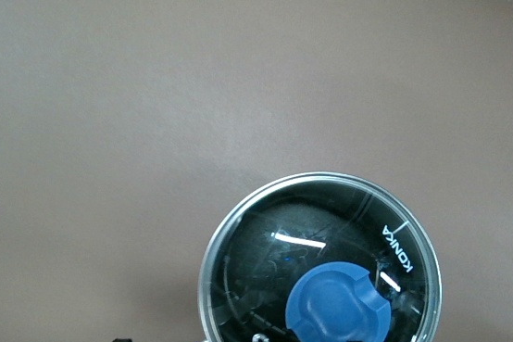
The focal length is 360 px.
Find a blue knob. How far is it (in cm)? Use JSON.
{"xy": [338, 311], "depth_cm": 21.2}
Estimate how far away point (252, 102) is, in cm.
33.6
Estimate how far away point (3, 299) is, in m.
0.326
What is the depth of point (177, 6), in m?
0.334
